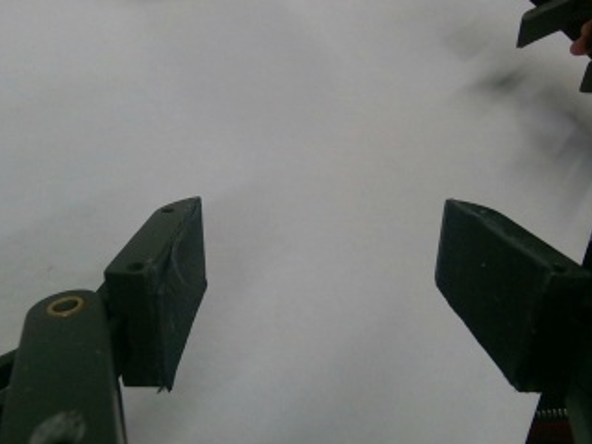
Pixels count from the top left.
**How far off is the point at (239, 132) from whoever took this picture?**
The camera is 19.6 centimeters from the point at (239, 132).

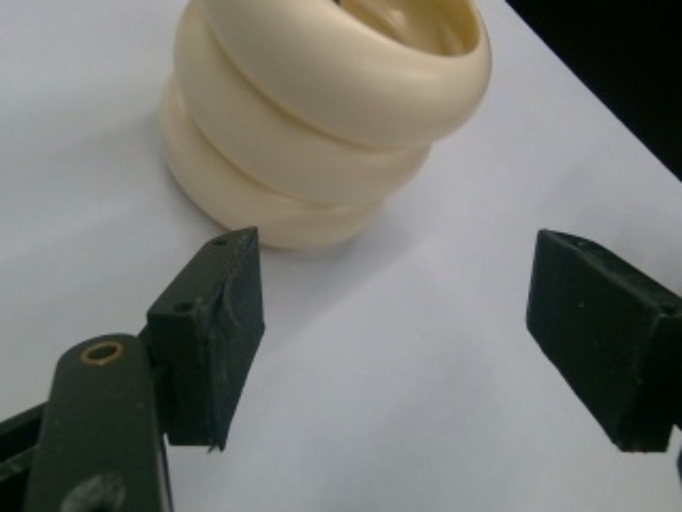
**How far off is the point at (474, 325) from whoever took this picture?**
The camera is 22.7 centimeters from the point at (474, 325).

